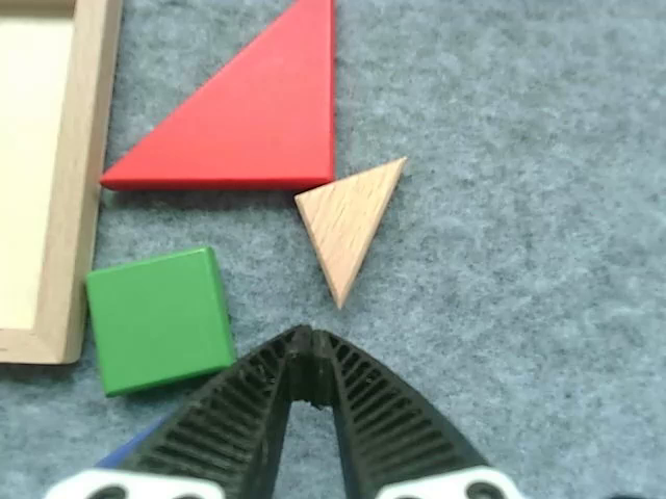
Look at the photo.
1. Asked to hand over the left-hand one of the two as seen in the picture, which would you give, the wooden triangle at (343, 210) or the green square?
the green square
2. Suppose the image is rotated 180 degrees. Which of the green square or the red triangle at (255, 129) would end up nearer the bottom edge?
the red triangle
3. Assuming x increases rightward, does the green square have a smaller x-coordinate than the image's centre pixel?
yes
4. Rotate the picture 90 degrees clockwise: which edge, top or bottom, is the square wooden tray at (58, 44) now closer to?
top
